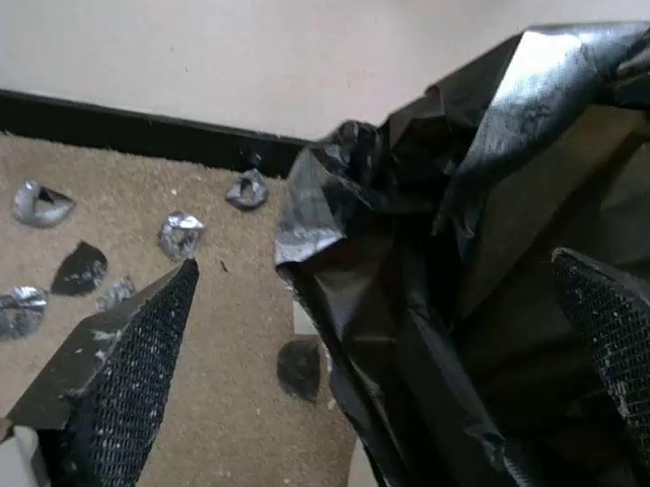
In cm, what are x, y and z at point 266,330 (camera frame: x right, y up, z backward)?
(-6.9, -7.7, -52.6)

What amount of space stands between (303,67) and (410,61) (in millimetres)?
143

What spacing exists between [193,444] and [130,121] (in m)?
0.336

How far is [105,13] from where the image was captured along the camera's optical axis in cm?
51.8

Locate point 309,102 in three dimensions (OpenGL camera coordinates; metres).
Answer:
(-0.020, 0.146, -0.605)

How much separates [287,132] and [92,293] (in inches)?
11.50

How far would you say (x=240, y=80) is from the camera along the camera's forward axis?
0.578 m

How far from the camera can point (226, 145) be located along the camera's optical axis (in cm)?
62.4

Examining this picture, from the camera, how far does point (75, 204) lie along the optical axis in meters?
0.557

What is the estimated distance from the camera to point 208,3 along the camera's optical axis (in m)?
0.519

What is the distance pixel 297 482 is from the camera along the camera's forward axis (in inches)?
17.59

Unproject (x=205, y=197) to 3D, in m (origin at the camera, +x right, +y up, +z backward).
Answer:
(-0.163, 0.048, -0.608)

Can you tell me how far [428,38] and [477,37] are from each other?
0.065 m

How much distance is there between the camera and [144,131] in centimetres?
60.1

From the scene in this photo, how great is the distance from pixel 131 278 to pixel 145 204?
3.52 inches

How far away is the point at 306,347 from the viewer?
52.2 cm

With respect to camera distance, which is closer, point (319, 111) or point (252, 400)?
point (252, 400)

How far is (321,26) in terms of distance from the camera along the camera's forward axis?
1.780 ft

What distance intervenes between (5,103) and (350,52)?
0.442 meters
